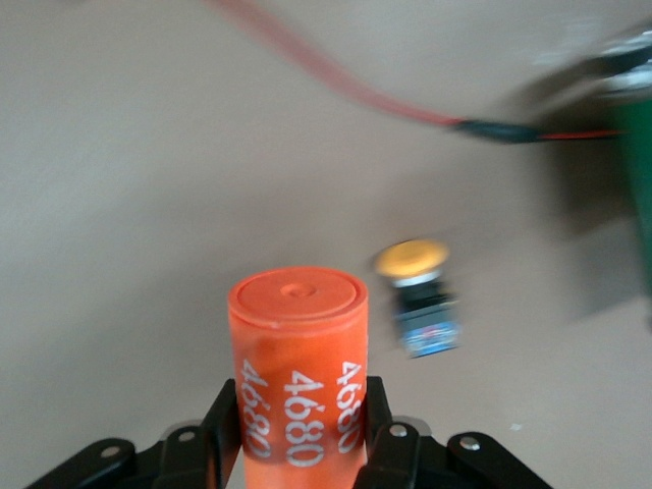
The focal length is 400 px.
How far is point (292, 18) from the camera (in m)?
0.226
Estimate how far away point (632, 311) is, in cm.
30.9
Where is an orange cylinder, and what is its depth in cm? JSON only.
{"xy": [297, 318], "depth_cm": 11.3}
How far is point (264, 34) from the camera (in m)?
0.228
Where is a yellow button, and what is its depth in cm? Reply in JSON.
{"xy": [411, 259], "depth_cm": 25.6}
